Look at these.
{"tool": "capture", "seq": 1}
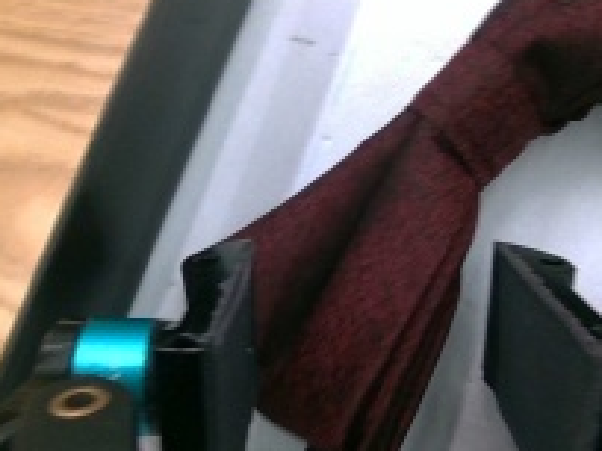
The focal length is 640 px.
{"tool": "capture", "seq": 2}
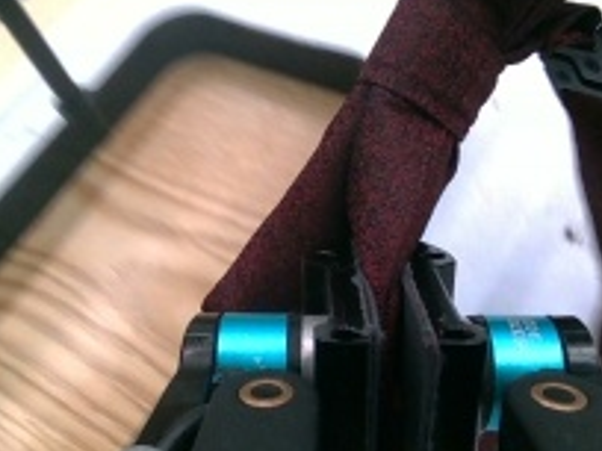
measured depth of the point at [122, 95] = 10 in
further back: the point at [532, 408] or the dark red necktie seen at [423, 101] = the dark red necktie seen at [423, 101]
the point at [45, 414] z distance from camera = 7 in
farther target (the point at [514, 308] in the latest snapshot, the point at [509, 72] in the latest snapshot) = the point at [509, 72] in the latest snapshot
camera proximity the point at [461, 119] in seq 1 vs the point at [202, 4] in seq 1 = the point at [461, 119] in seq 1
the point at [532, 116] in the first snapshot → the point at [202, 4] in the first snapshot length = 3 in
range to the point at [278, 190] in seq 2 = 9 in
